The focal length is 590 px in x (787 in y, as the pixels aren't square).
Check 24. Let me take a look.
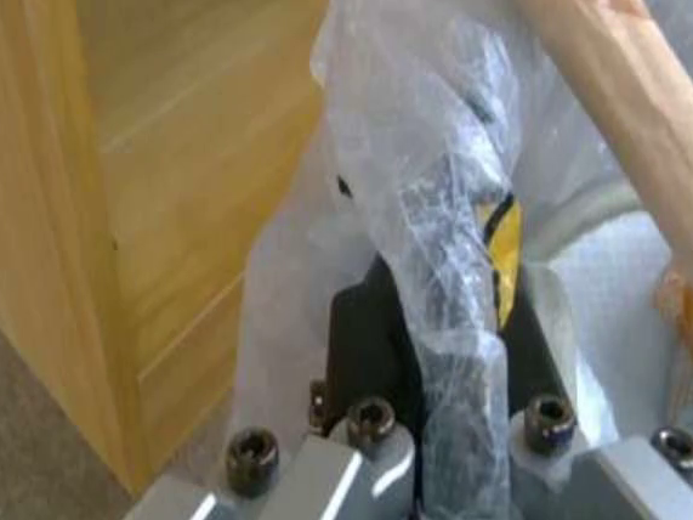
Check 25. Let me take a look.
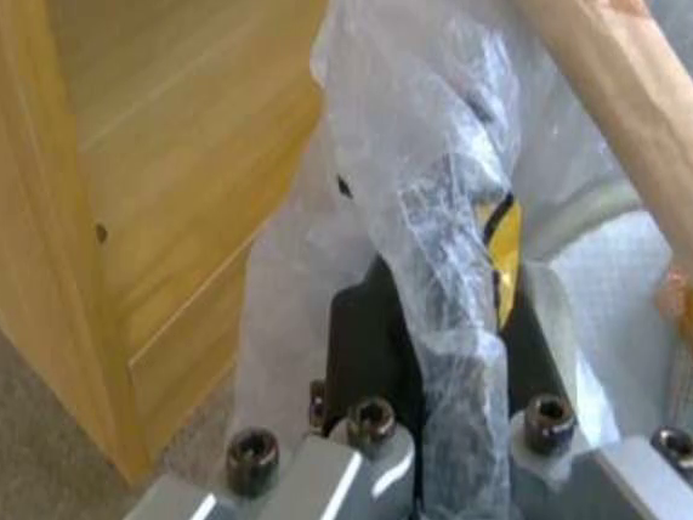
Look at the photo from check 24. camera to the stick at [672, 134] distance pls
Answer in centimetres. Approximately 12.8 centimeters.
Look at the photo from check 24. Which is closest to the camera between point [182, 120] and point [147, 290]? Point [147, 290].
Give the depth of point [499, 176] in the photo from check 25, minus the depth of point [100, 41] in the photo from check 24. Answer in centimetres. -34.1 centimeters.
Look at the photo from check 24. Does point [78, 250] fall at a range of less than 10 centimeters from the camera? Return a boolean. False
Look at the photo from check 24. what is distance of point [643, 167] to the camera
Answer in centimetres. Approximately 12.8 centimeters.
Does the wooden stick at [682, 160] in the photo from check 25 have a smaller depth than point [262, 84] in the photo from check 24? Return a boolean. True
